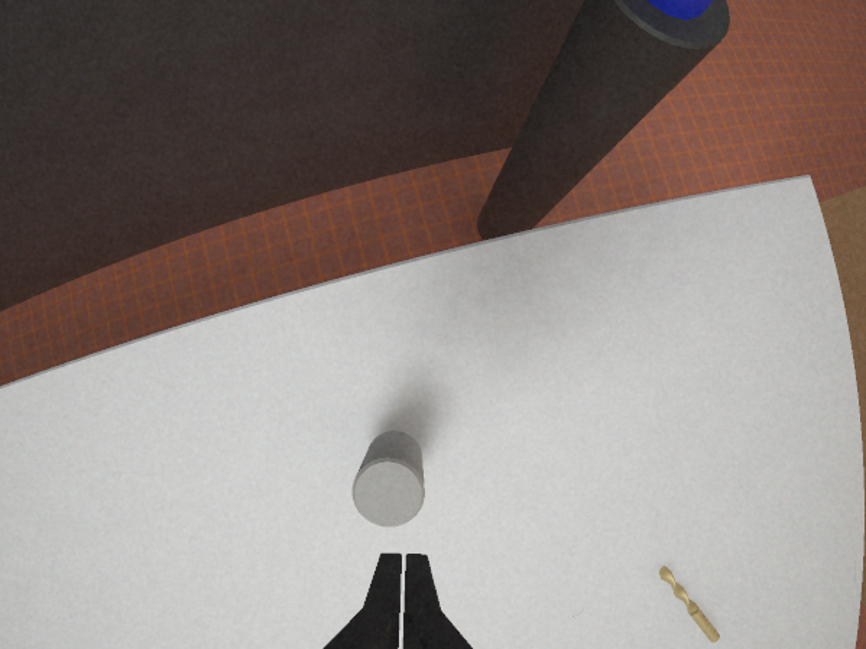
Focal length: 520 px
[INFO] the drill bit located at 690,606 side-to-side offset from the gripper axis (centimeters; count right as positive): 17
[INFO] gripper aim correction toward the cylinder located at 391,480 (centimeters; positive means right and up): [-1, 1]
[INFO] forward reach from fingertips to the drill bit located at 690,606 (centimeters): 13
[INFO] the point at 525,347 alignment move from the gripper axis (centimeters; count right and up as positive): [6, 6]
[INFO] TCP lateral offset to the point at 132,363 (centimeters; positive means right): -15
[INFO] sideways and up-down fingertip shift to the point at 576,90 (centimeters; use signs: + is right and up): [13, 25]
